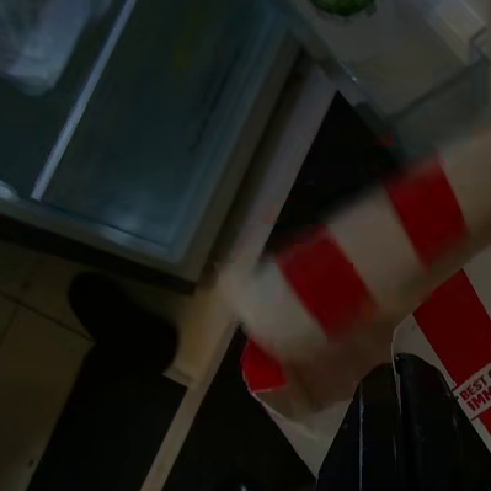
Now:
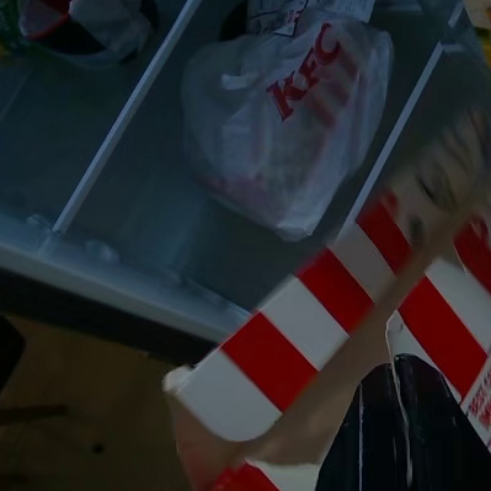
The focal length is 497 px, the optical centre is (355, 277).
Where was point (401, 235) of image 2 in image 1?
moved
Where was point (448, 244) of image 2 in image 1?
moved
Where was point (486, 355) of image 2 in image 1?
moved
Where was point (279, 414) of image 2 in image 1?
moved
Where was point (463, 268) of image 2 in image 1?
moved
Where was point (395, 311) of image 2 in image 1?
moved
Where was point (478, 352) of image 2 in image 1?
moved
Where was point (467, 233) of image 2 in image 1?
moved
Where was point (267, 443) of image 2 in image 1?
moved
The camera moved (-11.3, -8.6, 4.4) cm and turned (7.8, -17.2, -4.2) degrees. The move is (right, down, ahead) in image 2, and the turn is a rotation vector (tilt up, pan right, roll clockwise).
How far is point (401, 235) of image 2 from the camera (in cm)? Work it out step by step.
Same point in image 1: it moved, so can't triangulate
Depth by eye ≈ 16.5 cm
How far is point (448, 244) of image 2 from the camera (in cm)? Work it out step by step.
Same point in image 1: it moved, so can't triangulate
Depth by eye ≈ 16.2 cm
